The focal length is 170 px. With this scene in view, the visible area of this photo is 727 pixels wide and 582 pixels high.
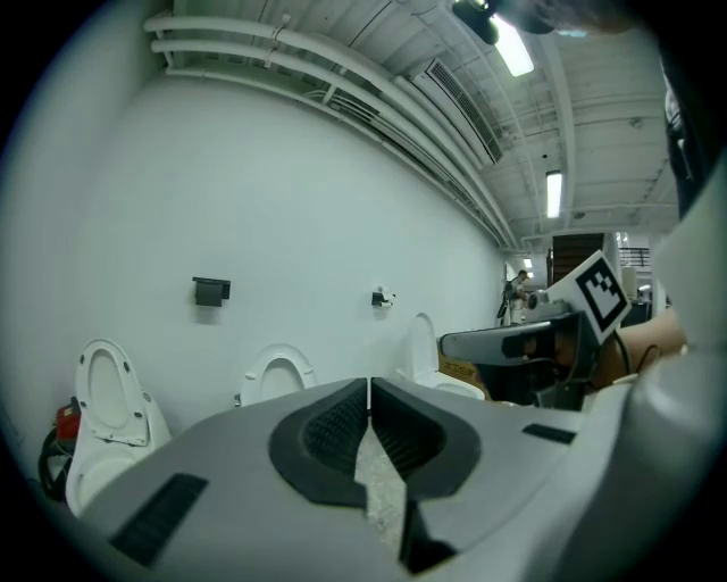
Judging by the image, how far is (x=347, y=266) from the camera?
1206mm

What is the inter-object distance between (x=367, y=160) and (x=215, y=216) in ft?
4.129

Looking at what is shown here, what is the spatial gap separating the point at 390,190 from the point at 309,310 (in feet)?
4.192

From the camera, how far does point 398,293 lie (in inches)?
59.80

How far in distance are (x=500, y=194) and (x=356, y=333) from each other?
317.7cm

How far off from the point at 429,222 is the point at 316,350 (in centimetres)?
175.8

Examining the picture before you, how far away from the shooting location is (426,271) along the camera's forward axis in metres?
1.777

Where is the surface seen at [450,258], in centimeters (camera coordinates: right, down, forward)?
(111.2, -43.2, 210.3)

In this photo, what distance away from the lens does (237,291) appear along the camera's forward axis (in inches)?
31.63

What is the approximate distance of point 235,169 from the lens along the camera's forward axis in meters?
0.731

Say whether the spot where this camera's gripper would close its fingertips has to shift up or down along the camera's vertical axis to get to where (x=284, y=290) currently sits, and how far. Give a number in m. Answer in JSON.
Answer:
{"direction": "up", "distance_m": 0.058}

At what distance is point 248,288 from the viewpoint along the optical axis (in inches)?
32.93

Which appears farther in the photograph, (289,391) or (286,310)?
(286,310)

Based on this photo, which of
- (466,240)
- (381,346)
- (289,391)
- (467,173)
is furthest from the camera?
(466,240)

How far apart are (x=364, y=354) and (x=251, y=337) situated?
2.694ft

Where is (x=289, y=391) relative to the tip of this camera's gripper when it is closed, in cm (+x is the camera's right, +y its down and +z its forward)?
(-36.7, 41.5, 57.9)

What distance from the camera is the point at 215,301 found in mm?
666

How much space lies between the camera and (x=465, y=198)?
86.27 inches

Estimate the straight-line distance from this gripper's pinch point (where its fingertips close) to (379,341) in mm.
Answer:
1355

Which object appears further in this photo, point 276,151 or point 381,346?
point 381,346

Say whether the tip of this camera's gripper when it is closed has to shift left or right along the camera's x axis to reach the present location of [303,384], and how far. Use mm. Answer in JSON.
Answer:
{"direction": "left", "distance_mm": 307}

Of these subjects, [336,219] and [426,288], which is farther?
[426,288]

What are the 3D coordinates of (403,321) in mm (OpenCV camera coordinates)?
(354, 282, 1574)

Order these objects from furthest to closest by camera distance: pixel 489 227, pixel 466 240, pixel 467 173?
pixel 489 227 > pixel 466 240 > pixel 467 173

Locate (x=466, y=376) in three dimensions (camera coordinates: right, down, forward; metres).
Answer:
(0.982, 0.842, 1.436)

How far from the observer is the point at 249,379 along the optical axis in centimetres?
58.8

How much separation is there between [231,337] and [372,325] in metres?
0.977
